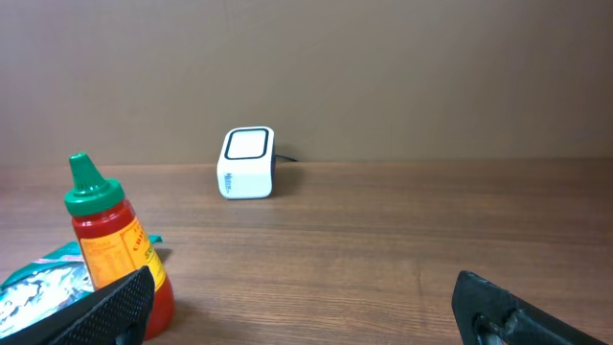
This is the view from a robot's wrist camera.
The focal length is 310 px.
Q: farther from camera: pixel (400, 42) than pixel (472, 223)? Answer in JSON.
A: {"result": true}
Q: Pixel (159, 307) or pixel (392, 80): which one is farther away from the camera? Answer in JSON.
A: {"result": "pixel (392, 80)"}
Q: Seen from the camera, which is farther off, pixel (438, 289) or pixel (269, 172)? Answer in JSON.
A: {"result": "pixel (269, 172)"}
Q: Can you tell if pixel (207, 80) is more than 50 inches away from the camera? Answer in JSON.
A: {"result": false}
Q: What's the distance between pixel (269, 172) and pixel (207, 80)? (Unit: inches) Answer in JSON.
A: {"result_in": 9.2}
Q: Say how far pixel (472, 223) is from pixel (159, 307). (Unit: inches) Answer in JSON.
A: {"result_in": 15.2}
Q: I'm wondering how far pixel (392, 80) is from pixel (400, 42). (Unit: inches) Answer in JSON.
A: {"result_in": 2.5}
